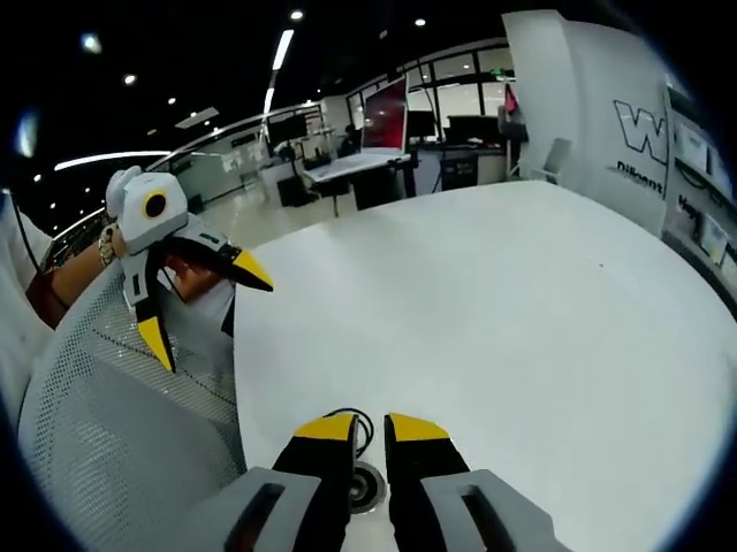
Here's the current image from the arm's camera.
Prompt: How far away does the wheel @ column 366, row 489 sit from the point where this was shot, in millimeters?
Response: 124 millimeters

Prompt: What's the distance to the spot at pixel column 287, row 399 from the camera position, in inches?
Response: 8.1 inches

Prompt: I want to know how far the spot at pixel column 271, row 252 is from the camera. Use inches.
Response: 18.2 inches

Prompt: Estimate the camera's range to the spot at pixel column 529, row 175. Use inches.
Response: 62.1 inches

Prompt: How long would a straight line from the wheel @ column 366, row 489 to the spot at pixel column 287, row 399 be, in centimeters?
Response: 11.7 centimeters

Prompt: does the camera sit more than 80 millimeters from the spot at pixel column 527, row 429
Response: Yes

